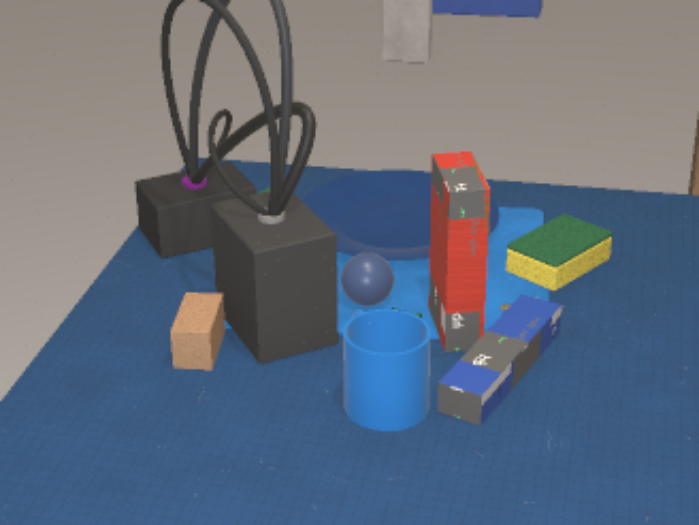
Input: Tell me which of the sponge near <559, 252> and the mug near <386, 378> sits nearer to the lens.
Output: mug
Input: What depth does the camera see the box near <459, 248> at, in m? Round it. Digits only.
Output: 1.3
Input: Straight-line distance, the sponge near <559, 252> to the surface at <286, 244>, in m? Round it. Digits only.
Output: 0.3
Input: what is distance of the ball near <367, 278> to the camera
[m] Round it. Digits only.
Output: 1.4
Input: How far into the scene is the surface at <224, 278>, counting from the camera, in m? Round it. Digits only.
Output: 1.4
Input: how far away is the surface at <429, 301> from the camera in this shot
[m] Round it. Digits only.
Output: 1.4
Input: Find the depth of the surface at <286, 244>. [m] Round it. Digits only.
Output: 1.3
